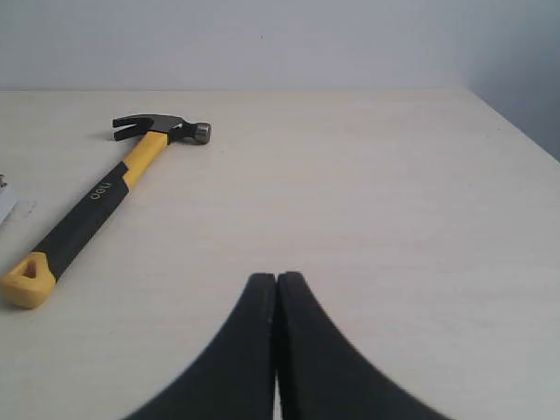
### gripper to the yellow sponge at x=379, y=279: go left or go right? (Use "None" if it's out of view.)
None

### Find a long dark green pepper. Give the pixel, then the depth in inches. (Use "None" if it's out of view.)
None

